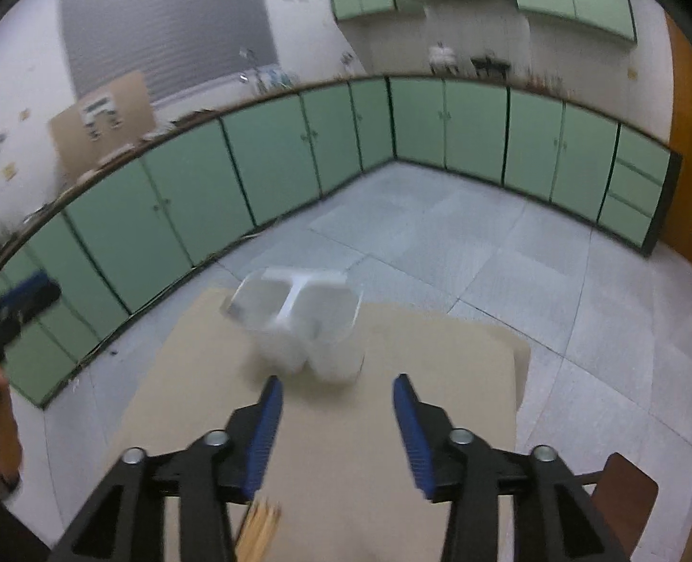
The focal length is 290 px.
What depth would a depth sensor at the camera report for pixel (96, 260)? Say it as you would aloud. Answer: one thousand three millimetres
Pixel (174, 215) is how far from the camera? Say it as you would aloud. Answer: one thousand two hundred fifty-six millimetres
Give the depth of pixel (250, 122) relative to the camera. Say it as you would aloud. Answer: one thousand three hundred thirty millimetres
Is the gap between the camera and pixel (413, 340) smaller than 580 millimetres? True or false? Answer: true
